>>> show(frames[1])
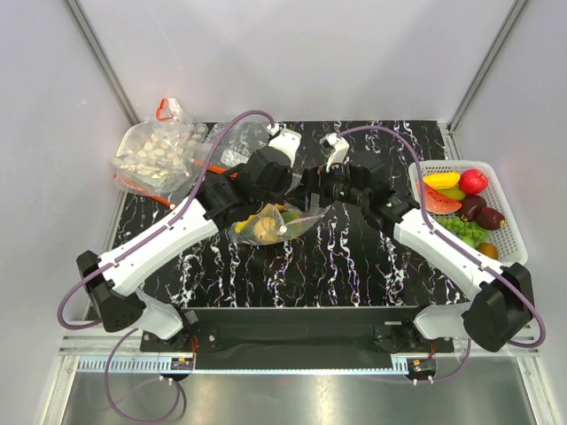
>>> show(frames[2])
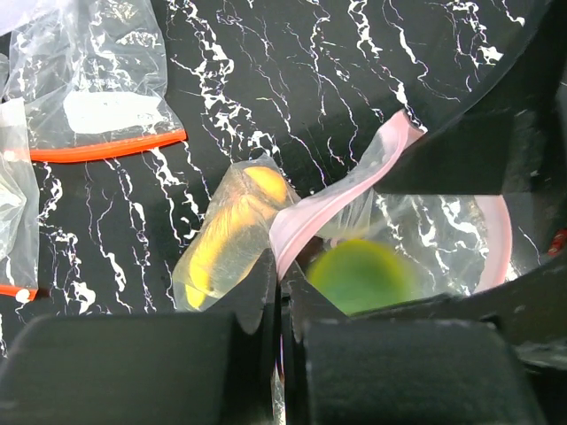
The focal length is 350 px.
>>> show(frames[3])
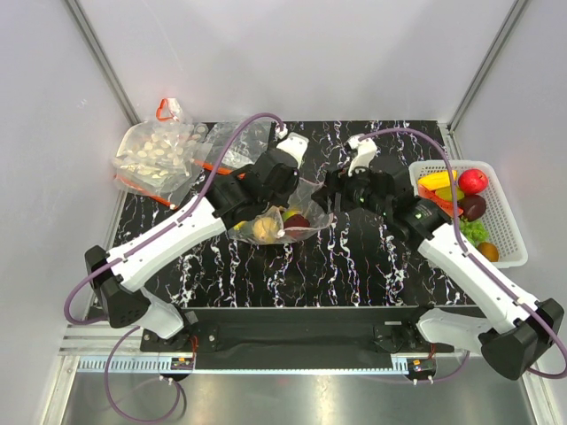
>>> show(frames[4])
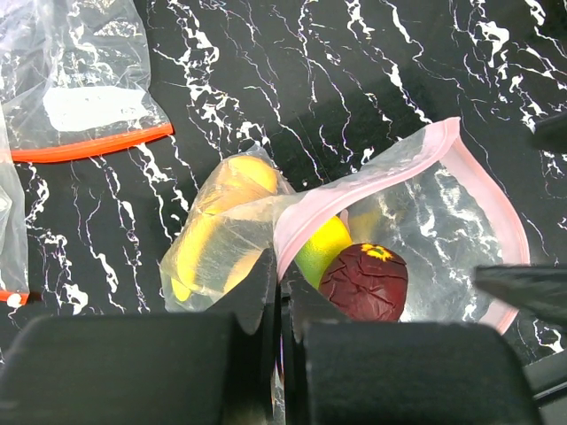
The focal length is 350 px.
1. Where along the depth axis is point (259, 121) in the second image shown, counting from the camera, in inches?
17.8 inches
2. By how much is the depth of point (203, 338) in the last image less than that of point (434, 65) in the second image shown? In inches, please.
15.9 inches
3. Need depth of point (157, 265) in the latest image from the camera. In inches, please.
16.8 inches
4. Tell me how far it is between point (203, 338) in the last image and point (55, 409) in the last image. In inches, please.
0.5 inches
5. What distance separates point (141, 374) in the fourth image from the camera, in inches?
1.2 inches
